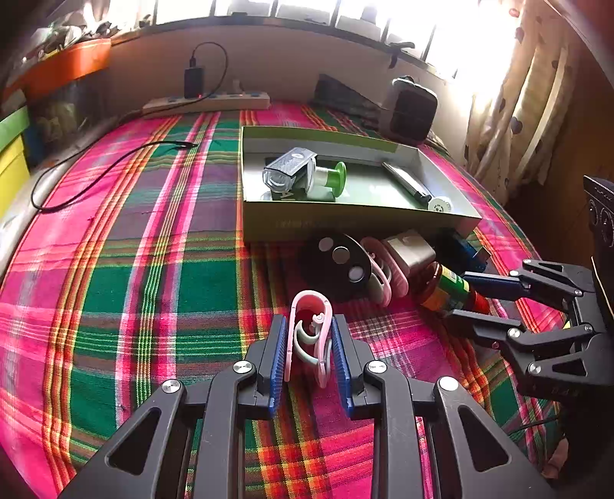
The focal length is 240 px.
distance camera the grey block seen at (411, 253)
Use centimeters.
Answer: 15.8
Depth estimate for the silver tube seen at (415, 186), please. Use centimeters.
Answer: 25.0
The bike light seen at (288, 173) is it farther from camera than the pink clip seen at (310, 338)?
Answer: Yes
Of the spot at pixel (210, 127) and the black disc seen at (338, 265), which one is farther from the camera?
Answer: spot at pixel (210, 127)
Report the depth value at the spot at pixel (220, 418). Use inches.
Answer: 2.1
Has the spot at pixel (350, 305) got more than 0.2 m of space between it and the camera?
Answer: No
